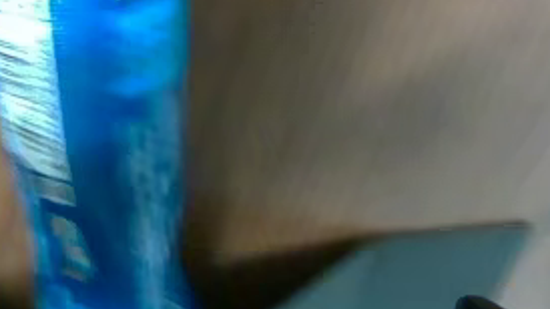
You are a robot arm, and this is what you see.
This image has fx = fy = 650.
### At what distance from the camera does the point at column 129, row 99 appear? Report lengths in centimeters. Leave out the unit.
12.8

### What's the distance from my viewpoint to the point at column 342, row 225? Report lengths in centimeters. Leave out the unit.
24.2

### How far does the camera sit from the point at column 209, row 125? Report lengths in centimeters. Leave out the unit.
19.3

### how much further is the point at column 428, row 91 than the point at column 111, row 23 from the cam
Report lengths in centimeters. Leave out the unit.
10.8

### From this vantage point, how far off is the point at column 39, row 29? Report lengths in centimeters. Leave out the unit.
11.7

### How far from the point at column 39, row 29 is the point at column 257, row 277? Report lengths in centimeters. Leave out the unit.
14.2

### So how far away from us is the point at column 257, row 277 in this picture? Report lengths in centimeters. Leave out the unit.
23.7

